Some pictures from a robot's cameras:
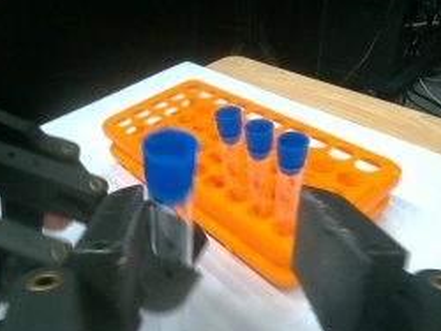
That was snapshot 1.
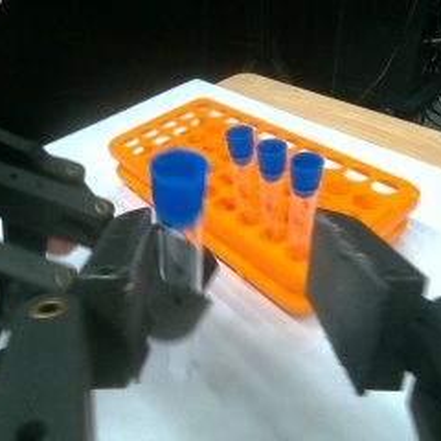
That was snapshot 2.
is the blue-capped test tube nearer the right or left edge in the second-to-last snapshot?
right
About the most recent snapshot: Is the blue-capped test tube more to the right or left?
right
